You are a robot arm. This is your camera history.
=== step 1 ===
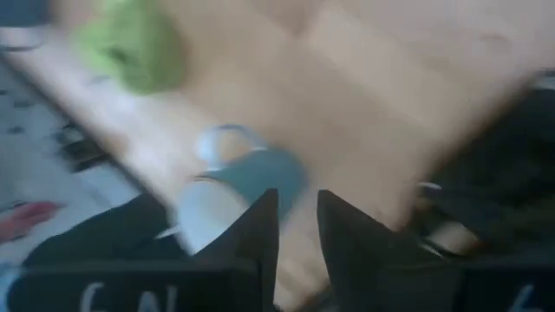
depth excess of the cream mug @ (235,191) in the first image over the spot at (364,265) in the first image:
15 centimeters
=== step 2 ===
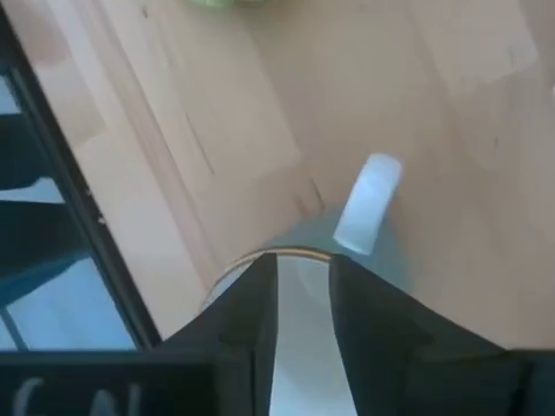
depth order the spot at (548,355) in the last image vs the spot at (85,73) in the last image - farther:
the spot at (85,73) in the last image
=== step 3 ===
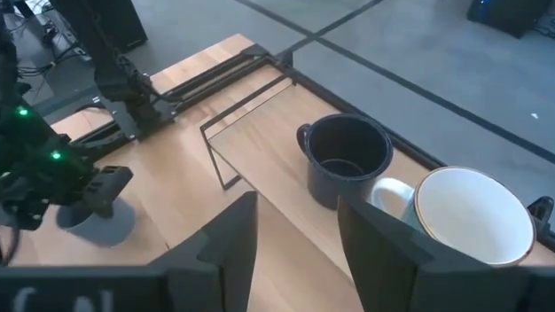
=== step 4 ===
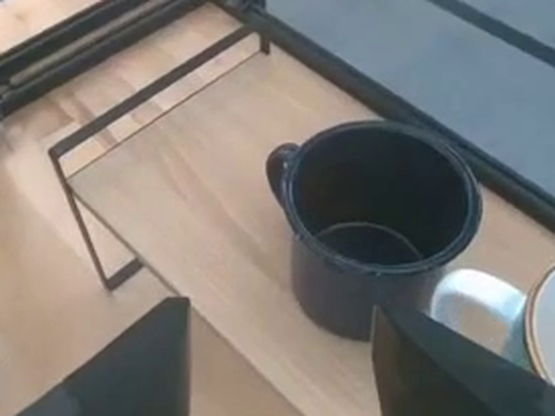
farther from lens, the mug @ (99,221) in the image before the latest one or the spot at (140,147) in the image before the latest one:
the spot at (140,147) in the image before the latest one
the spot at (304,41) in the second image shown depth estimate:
23 centimeters
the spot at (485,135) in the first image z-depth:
22 centimeters
